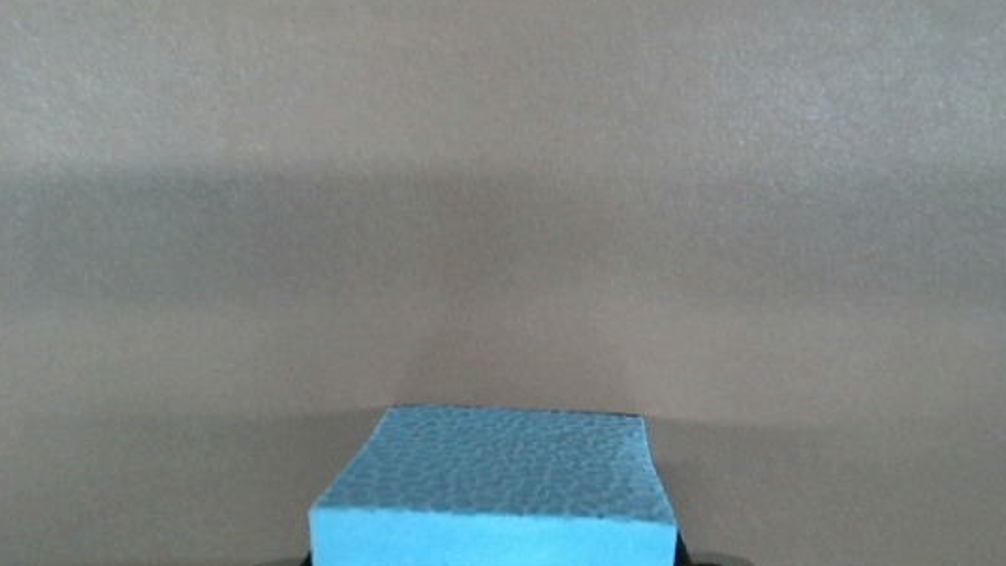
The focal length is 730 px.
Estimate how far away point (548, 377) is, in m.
0.168
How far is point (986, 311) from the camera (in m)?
0.167
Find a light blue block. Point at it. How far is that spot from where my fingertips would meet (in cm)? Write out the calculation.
Where the fingertips would meet: pixel (507, 514), depth: about 16.4 cm
Light blue block: pixel (495, 546), depth: about 10.9 cm
Ahead = object depth - fingertip depth = 10.9 - 16.4 = -5.5 cm
Right of the fingertips: about 0.2 cm
Down from the fingertips: about -1.5 cm
Straight-line distance = sqrt(ahead^2 + right^2 + down^2) = sqrt((-5.5)^2 + 0.2^2 + (-1.5)^2) = 5.7 cm
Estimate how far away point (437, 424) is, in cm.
15.1
